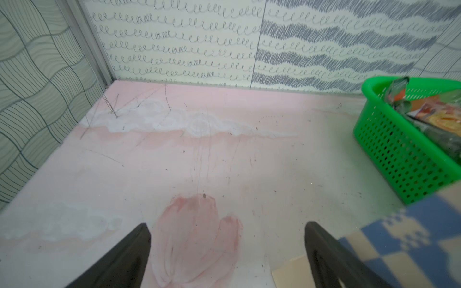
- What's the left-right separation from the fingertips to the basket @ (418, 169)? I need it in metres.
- Around 0.254 metres right.
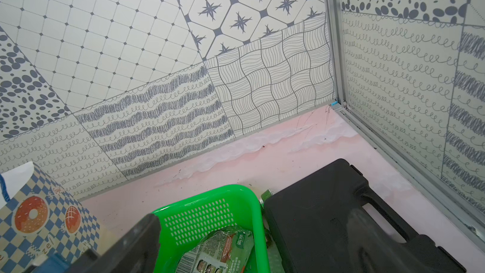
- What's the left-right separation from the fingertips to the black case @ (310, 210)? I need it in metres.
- Around 0.099 metres right.
